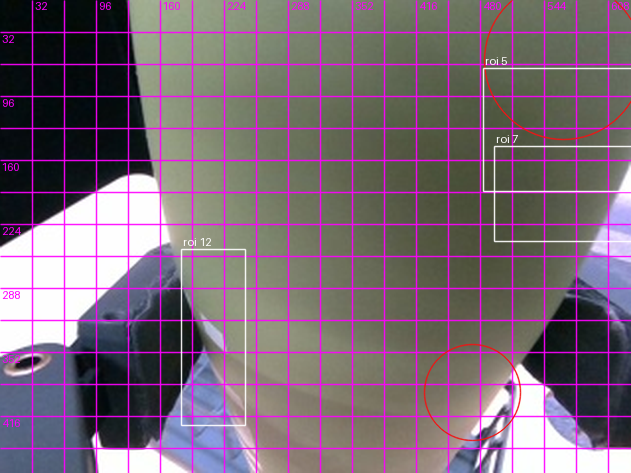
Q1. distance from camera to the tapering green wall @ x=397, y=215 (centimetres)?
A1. Looks like 5 centimetres.

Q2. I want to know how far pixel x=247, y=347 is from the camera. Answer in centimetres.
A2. 7 centimetres.

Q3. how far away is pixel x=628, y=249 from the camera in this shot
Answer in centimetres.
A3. Looks like 146 centimetres.

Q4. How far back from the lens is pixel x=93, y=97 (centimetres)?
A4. It's 116 centimetres away.

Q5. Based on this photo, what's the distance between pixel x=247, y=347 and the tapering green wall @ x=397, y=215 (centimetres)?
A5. Looks like 3 centimetres.

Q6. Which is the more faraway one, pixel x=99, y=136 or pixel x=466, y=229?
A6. Pixel x=99, y=136 is farther.

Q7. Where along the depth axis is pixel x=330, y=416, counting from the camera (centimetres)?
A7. 7 centimetres from the camera.

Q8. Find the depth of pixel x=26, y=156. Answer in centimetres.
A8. Roughly 107 centimetres from the viewpoint.

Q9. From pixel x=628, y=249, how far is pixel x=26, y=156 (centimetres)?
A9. 186 centimetres or so.

